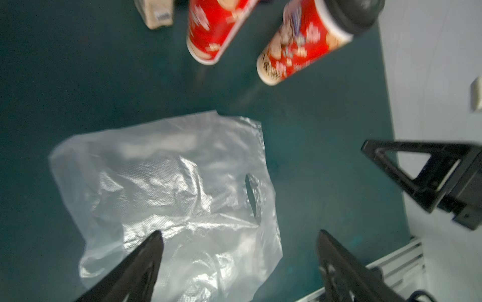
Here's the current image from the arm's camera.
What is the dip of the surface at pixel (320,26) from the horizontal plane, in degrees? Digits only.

81

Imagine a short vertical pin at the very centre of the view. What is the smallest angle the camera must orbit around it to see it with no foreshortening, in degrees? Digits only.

66

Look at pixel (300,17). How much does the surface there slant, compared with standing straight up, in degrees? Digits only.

6

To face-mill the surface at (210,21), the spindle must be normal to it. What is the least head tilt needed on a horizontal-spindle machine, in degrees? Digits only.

4

